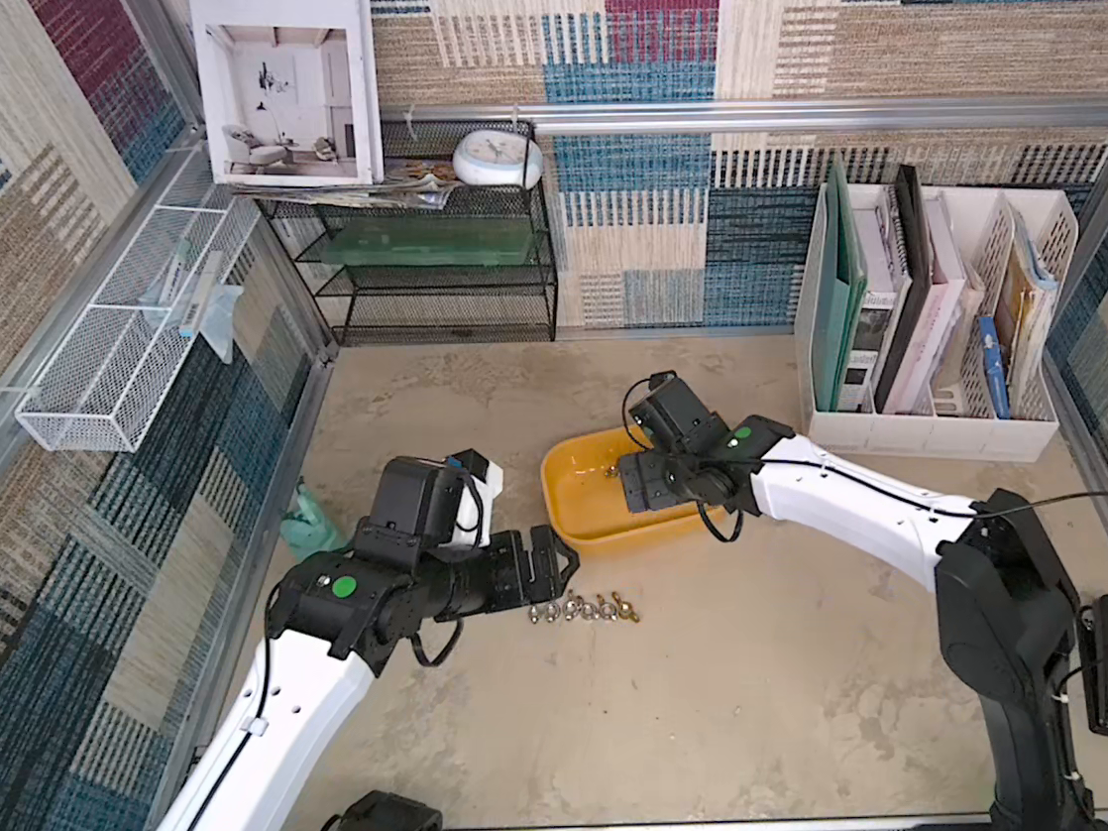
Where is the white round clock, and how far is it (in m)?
(481, 155), 0.918 m
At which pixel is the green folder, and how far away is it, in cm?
(841, 298), 85.6 cm
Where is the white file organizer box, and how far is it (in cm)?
(941, 313), 95.8 cm
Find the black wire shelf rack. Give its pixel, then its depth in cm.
(374, 256), 95.1 cm
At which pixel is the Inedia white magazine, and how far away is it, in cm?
(291, 93), 80.0 cm
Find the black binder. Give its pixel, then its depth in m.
(906, 178), 0.972 m
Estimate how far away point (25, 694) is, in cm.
67.8
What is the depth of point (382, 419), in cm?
114.2
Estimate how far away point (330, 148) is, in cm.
81.3
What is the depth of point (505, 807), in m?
0.800
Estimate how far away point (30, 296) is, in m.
0.690
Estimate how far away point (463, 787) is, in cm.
81.2
